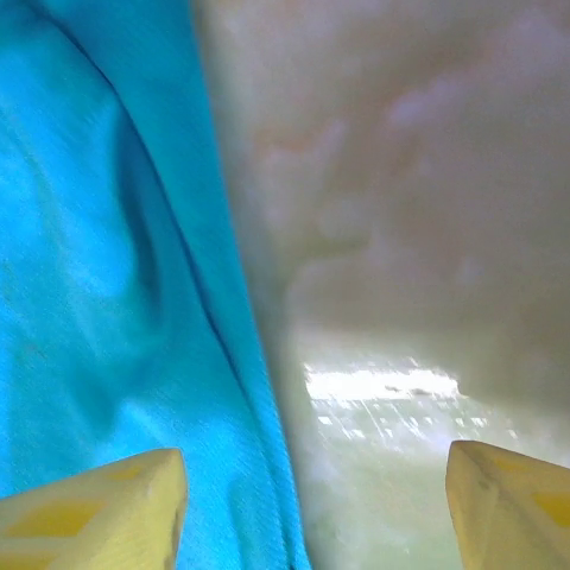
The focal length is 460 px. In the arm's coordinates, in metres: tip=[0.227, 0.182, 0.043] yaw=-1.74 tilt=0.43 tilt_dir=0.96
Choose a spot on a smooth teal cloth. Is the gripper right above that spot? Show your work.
Smooth teal cloth: at (92, 341)
Going straight down, the gripper lands at: (359, 398)
Offset right in the image ~ -0.083 m
Offset up in the image ~ 0.009 m
Image right, in the arm's axes = (cos(yaw), sin(yaw)) = (cos(-1.74), sin(-1.74)) = (-0.168, -0.986)
Image up, in the arm's axes = (-sin(yaw), cos(yaw)) = (0.986, -0.168)
Move = offset right * image right + offset up * image up = -0.083 * (-0.168, -0.986) + 0.009 * (0.986, -0.168) = (0.023, 0.080) m
New position = tip + move = (0.227, 0.182) + (0.023, 0.080) = (0.250, 0.262) m
Distance to move = sqrt(0.023**2 + 0.080**2) = 0.083 m
Lined up (within 0.02 m)? 0.083 >= 0.02, so no
